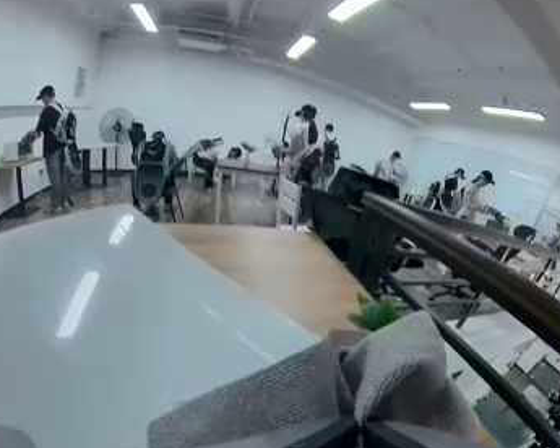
Given the surface at (406, 114) and the surface at (202, 370), the farther one from the lens is the surface at (406, 114).
In this image, the depth of the surface at (372, 150) is roughly 5891 mm.
Along the camera's viewing axis, the surface at (482, 262) is 484 mm out.
